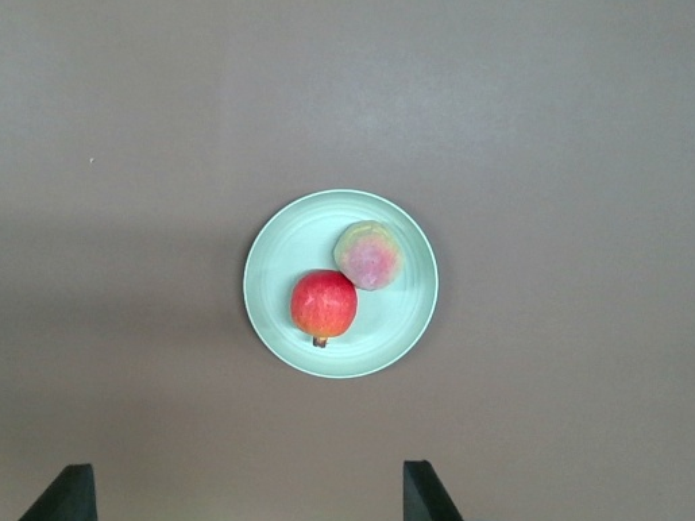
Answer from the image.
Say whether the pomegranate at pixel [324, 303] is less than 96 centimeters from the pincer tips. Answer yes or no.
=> yes
